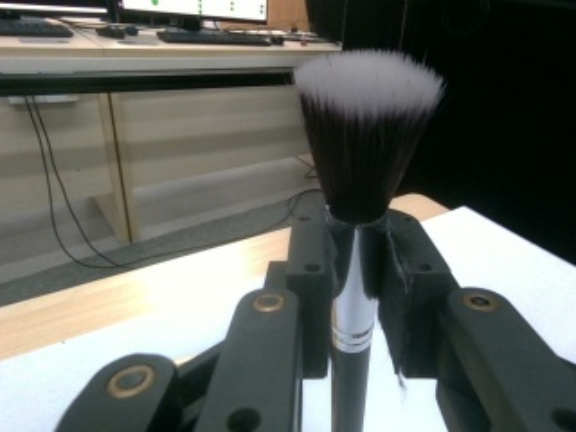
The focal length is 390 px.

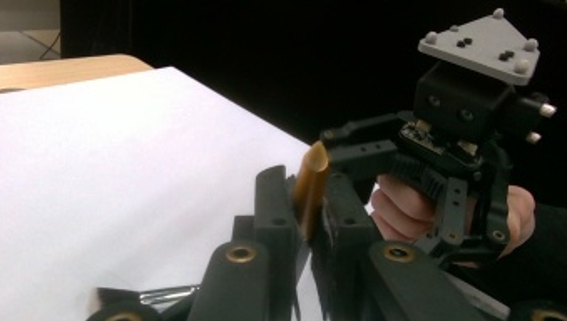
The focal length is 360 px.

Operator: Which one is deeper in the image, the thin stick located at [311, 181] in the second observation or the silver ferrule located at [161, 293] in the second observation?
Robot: silver ferrule
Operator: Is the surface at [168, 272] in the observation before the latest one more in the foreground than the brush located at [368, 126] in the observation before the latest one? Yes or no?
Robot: no
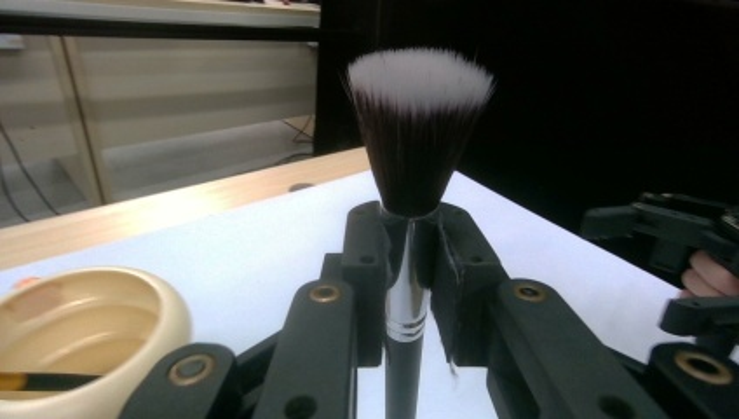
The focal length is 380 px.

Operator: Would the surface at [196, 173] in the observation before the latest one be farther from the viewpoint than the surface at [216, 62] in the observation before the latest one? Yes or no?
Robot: no
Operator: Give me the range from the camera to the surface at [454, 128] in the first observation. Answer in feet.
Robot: 4.1
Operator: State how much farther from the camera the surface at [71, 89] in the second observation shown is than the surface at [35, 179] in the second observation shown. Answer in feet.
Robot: 0.5
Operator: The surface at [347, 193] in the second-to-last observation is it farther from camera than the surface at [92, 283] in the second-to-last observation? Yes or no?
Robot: no
